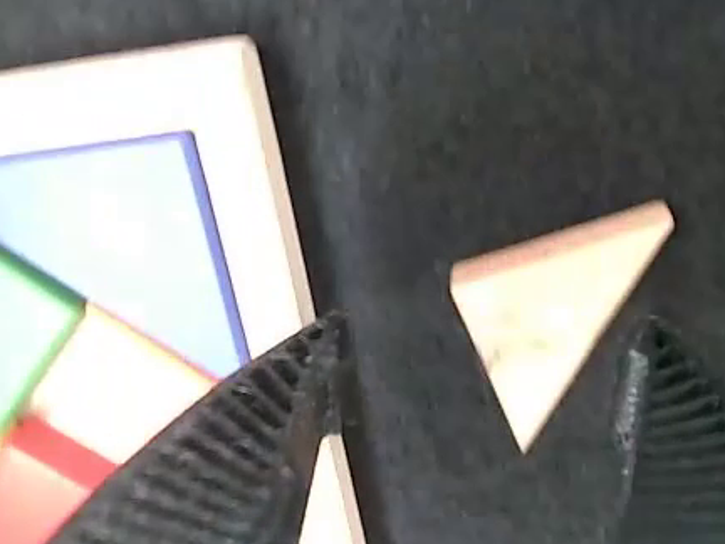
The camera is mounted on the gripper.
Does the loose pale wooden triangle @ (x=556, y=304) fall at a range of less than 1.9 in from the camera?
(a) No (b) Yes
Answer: (a)
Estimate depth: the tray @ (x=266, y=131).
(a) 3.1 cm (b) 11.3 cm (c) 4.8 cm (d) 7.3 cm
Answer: (b)
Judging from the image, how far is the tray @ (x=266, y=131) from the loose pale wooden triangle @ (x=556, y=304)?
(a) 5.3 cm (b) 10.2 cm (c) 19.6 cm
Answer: (a)
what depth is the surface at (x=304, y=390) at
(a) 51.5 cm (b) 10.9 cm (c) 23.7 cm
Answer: (b)
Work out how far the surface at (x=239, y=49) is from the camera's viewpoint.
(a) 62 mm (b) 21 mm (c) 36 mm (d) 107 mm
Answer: (d)
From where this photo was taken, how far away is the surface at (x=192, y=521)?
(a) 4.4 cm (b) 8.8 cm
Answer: (b)
